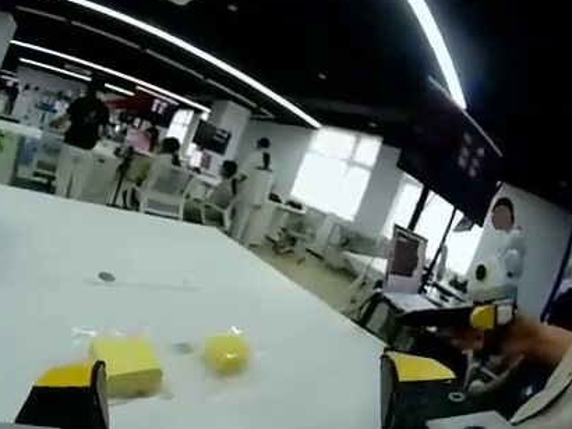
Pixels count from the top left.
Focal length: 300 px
Could you estimate how far the rounder block at column 226, row 351 is from the camera?
A) 24.5 centimetres
B) 13.1 centimetres
C) 45.8 centimetres
D) 85.8 centimetres
Answer: C)
From the camera, how far is the squarer block at column 127, row 362?
A) 70.2 centimetres
B) 33.7 centimetres
Answer: B)
Across, is the rounder block at column 226, row 351 bigger than 3.5 centimetres?
A) No
B) Yes
Answer: B)
what's the real distance the rounder block at column 226, row 351 to the squarer block at column 127, row 362
A) 10.8 centimetres
B) 46.9 centimetres
C) 17.6 centimetres
D) 28.7 centimetres
Answer: C)
